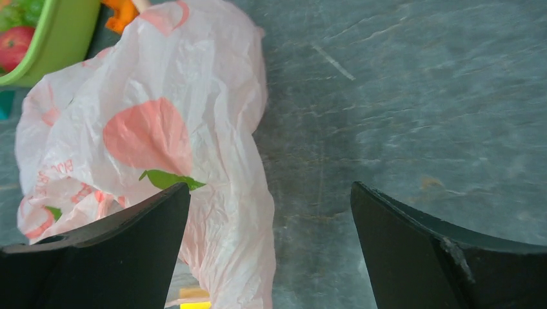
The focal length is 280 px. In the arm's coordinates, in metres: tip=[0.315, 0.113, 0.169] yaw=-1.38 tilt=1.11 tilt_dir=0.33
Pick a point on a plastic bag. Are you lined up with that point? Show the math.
Plastic bag: pixel (141, 118)
Going straight down, the gripper lands at: (311, 200)
Offset right in the picture ≈ -0.094 m
Offset up in the picture ≈ 0.050 m
Picture right, in the arm's axes = (cos(yaw), sin(yaw)) = (cos(-1.38), sin(-1.38)) = (0.190, -0.982)
Picture up, in the arm's axes = (-sin(yaw), cos(yaw)) = (0.982, 0.190)
Move = offset right · picture right + offset up · picture up = -0.094 · (0.190, -0.982) + 0.050 · (0.982, 0.190) = (0.031, 0.102) m
Goal = tip + move = (0.315, 0.113) + (0.031, 0.102) = (0.346, 0.215) m
Distance to move = √(0.031² + 0.102²) = 0.107 m
Lined up (within 0.02 m)? 0.107 ≥ 0.02, so no
